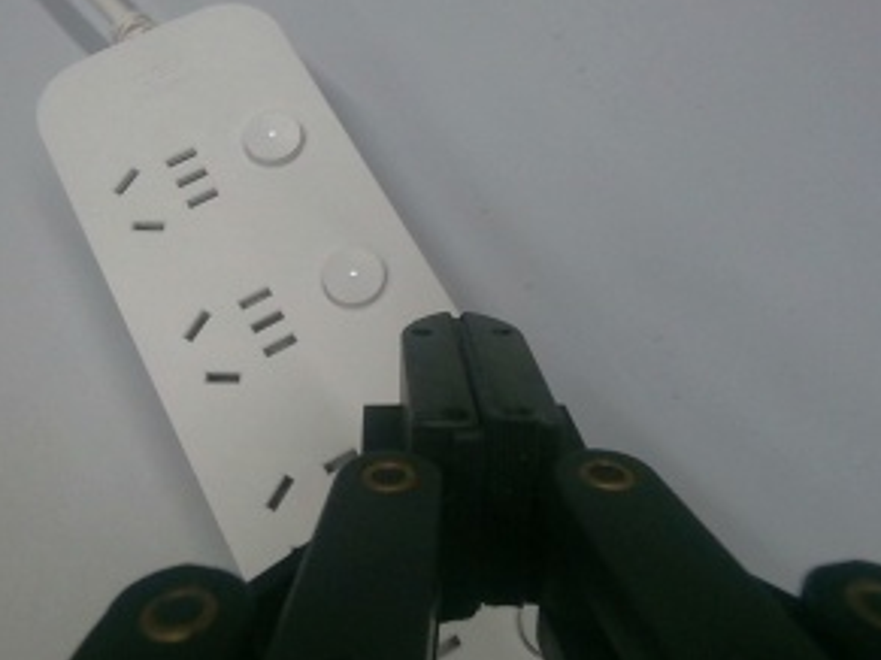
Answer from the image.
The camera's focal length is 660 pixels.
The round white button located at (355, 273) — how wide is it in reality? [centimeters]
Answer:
Approximately 1.4 centimeters
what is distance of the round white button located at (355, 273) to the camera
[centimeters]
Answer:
Approximately 15.0 centimeters
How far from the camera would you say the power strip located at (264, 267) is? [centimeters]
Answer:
Approximately 15.1 centimeters
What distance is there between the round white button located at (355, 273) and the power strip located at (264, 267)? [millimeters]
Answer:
Approximately 21 millimeters
